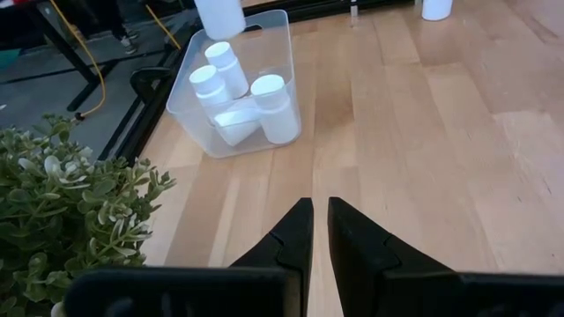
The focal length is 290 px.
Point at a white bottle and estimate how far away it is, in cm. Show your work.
Position in the image: (222, 58)
Edge pixels: (220, 74), (239, 63)
Span in the image = √((239 - 220)² + (74 - 63)²) = 22 px
True span ≈ 2.6 cm
Distance = focal length × true span / span in the image = 290 × 2.6 / 22 = 34.3 cm
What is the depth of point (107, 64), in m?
2.78
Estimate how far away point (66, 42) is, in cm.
250.1
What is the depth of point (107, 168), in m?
0.15
